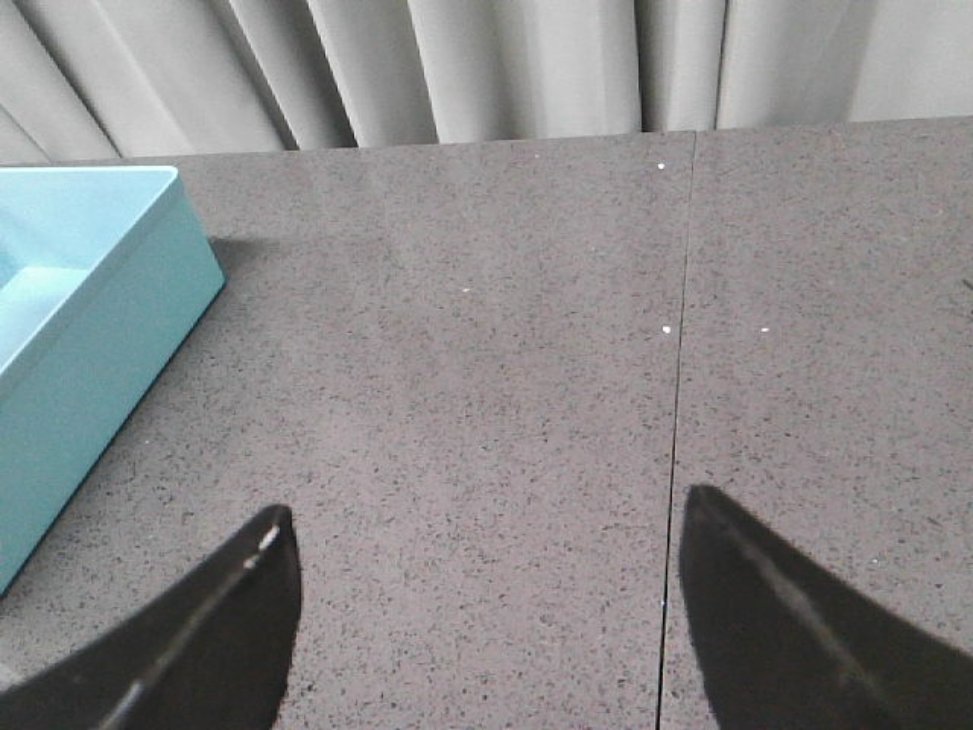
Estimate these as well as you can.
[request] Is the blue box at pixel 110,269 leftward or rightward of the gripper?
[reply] Left
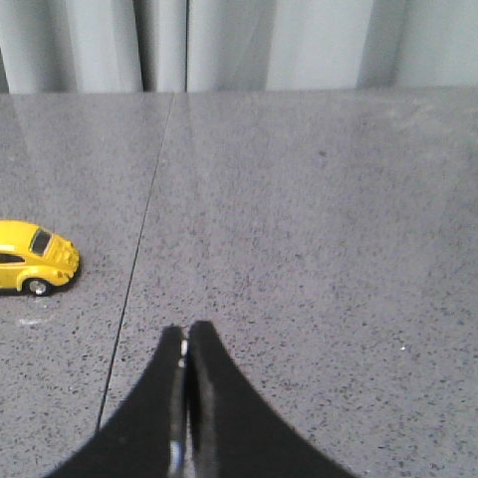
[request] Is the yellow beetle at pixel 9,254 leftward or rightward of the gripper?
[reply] Left
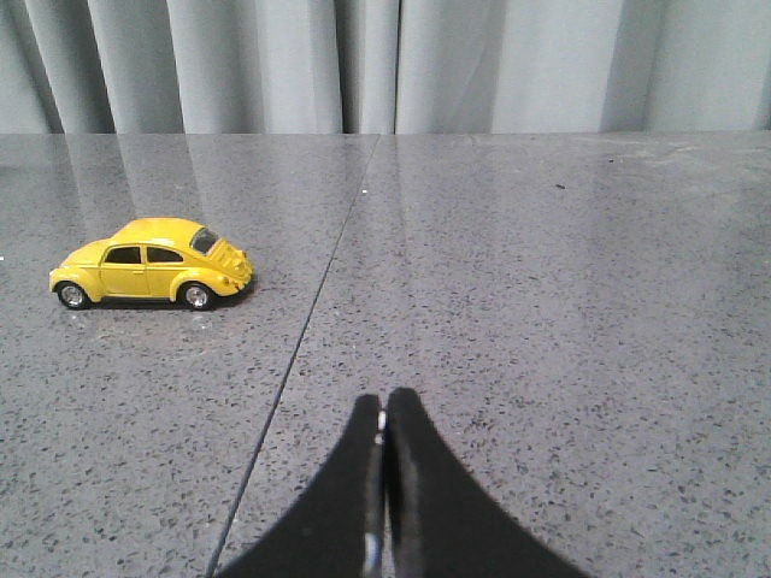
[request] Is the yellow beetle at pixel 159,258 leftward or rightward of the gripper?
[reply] Left
